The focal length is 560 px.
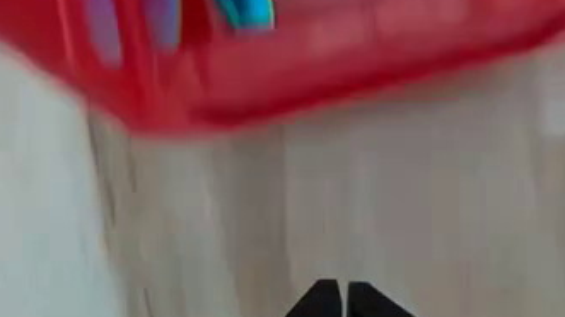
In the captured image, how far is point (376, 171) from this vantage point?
0.16 metres

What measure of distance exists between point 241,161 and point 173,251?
1.32 inches

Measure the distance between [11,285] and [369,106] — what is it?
0.12m

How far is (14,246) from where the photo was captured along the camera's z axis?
0.17m

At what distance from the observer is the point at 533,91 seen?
0.15 metres

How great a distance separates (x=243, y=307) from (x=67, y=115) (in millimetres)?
78

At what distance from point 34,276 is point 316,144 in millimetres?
95

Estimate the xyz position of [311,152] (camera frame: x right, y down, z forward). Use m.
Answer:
(0.008, -0.001, 0.160)

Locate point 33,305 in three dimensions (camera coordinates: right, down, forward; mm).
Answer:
(-76, 45, 168)

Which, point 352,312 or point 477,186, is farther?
point 477,186

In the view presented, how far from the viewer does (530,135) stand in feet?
0.50

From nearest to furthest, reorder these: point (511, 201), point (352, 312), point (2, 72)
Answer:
1. point (352, 312)
2. point (511, 201)
3. point (2, 72)

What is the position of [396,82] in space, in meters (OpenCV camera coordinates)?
(0.032, -0.021, 0.156)

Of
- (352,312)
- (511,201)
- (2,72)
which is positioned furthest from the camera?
(2,72)

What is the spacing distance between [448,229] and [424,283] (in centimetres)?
1.7

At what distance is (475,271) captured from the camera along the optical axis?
0.499ft

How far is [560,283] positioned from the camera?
0.15 metres

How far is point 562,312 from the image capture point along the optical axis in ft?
0.49

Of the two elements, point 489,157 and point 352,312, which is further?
point 489,157

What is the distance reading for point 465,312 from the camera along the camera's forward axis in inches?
5.98

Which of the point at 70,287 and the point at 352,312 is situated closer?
the point at 352,312

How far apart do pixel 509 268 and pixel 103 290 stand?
0.388 feet

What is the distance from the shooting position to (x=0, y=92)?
0.17 meters
